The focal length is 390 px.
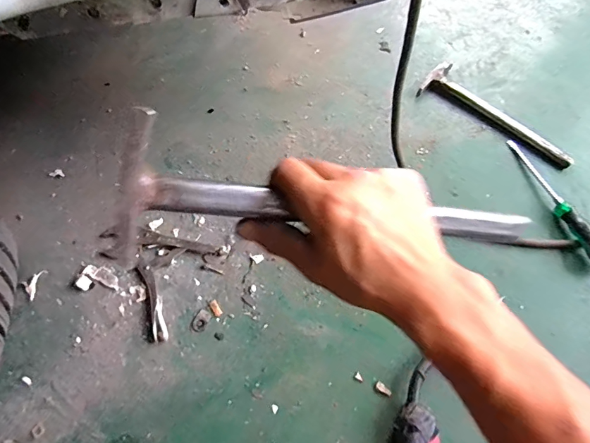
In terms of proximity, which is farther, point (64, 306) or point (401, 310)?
point (64, 306)

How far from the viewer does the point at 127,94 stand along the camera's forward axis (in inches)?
33.50

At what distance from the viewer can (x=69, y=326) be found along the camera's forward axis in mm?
620

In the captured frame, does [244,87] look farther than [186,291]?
Yes

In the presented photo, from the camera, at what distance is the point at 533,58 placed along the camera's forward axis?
0.900 m

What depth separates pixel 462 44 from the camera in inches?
35.84

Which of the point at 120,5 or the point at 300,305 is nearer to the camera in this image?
the point at 120,5

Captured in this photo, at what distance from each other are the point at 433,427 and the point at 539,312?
26.0cm

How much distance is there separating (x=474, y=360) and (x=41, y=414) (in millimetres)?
624

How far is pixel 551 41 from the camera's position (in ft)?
3.049

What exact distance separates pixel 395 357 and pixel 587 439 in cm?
41.9

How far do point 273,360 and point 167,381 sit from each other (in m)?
0.162

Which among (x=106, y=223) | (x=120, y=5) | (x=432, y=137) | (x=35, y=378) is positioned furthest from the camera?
(x=432, y=137)

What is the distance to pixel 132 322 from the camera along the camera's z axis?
2.039 feet

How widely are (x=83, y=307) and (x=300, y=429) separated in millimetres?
393

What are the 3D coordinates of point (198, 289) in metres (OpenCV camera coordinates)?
(-0.163, 0.112, 0.651)

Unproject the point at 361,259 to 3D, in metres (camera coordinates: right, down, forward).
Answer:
(0.038, 0.022, 0.236)

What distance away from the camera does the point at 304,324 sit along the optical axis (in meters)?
0.627

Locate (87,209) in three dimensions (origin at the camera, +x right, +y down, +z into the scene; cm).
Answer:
(-39.2, -2.4, 71.1)

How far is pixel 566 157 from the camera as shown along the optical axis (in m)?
0.765

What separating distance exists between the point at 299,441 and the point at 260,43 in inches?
31.31

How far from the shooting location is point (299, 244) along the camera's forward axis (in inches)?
10.46

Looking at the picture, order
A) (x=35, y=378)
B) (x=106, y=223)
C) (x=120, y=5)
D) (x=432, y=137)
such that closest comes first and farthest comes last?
(x=120, y=5) < (x=35, y=378) < (x=106, y=223) < (x=432, y=137)
